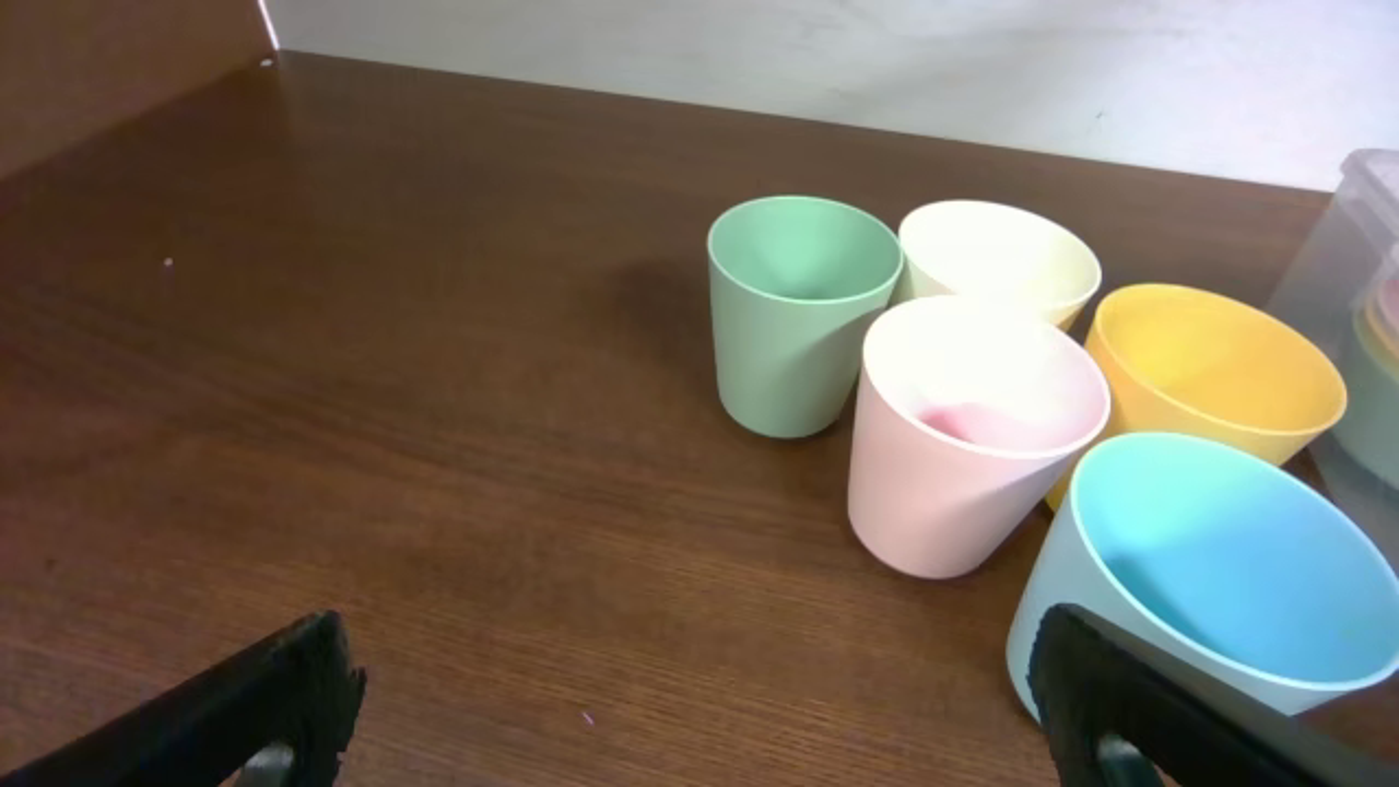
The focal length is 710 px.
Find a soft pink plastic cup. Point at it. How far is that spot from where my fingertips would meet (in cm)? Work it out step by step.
Where the fingertips would meet: at (695, 647), depth ≈ 9.5 cm
Soft pink plastic cup: at (984, 405), depth ≈ 27.1 cm
Ahead = object depth - fingertip depth = 27.1 - 9.5 = 17.6 cm
Right of the fingertips ≈ 10.9 cm
Down from the fingertips ≈ -3.0 cm
Total distance = sqrt(ahead^2 + right^2 + down^2) = sqrt(17.6^2 + 10.9^2 + (-3.0)^2) = 20.9 cm
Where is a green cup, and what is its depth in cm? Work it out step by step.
Position in the image: (803, 252)
Edges: (805, 197), (805, 433)
Size in pixels = 433 - 197 = 236 px
Actual size ≈ 10.1 cm
Distance = focal length * actual size / size in pixels = 710 * 10.1 / 236 = 30.4 cm
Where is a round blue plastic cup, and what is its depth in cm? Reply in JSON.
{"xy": [1203, 549], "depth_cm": 22.0}
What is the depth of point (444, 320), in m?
0.367
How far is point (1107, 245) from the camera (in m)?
0.452
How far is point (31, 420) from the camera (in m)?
0.305
